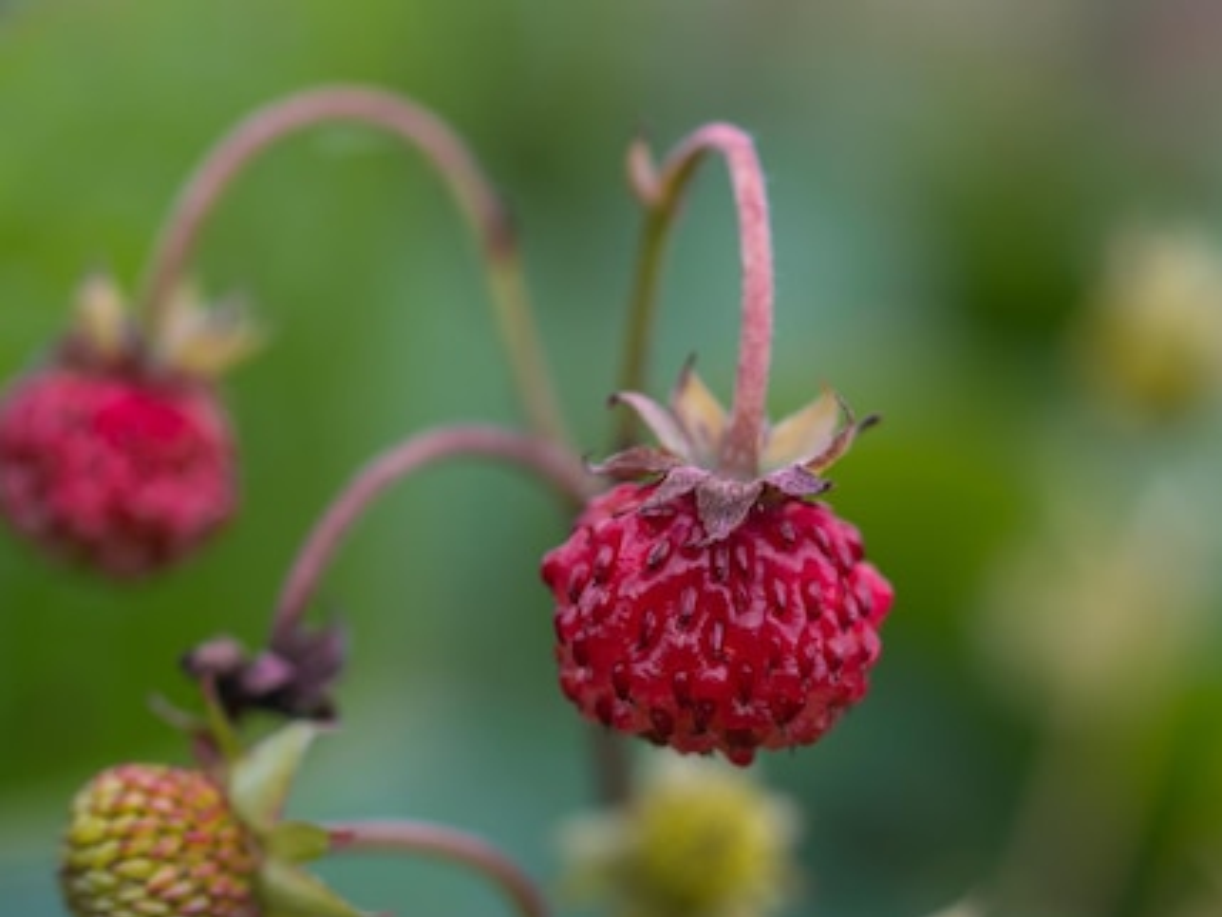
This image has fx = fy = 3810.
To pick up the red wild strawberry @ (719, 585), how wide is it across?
1.2 centimeters
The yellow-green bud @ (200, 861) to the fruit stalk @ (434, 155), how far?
3.2 centimeters
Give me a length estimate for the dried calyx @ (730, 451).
1.0 centimeters
